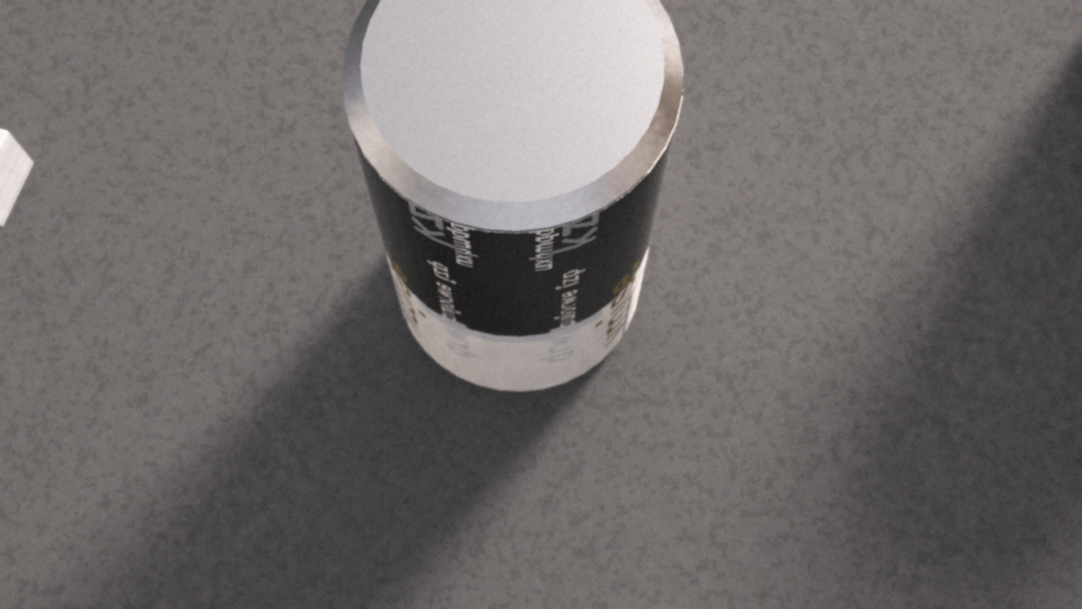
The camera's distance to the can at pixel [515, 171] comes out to 25.3cm.
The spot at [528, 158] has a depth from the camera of 25.4cm.
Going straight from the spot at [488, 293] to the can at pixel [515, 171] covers 4.2cm.
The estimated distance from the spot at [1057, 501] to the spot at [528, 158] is 18.9cm.
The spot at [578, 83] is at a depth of 25.9cm.
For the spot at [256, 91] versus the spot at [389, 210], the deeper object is the spot at [256, 91].
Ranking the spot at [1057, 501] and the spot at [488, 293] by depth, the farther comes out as the spot at [1057, 501].
